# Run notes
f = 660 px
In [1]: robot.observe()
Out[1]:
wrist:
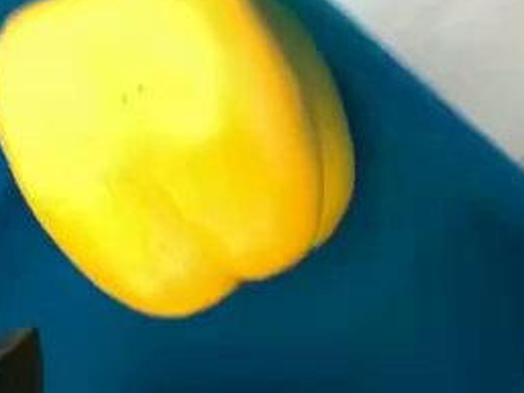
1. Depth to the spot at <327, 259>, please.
206 mm.
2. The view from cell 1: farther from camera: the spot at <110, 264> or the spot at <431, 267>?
The spot at <431, 267>.
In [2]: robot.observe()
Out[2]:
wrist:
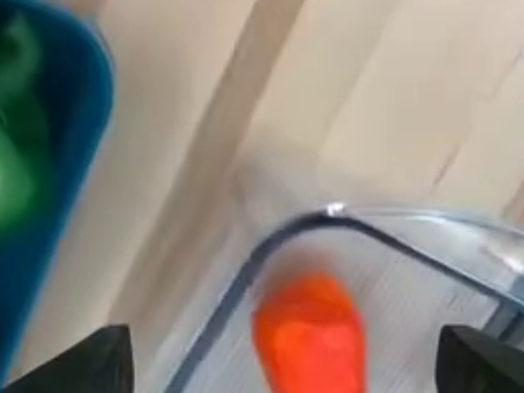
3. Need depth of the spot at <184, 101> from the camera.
231 mm.
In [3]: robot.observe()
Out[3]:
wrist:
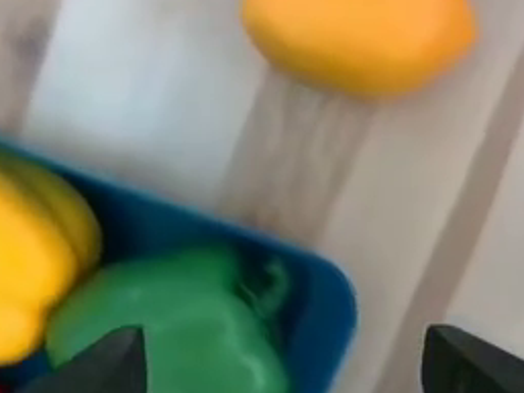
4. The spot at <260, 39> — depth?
232 mm.
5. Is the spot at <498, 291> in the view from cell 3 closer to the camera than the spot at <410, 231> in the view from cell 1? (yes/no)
No.
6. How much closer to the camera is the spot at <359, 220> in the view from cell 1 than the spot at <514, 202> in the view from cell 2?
63 mm.
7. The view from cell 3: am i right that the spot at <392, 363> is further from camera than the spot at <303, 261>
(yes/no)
Yes.
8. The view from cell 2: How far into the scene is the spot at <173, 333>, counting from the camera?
262 mm.
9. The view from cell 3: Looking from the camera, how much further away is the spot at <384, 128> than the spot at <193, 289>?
58 mm.
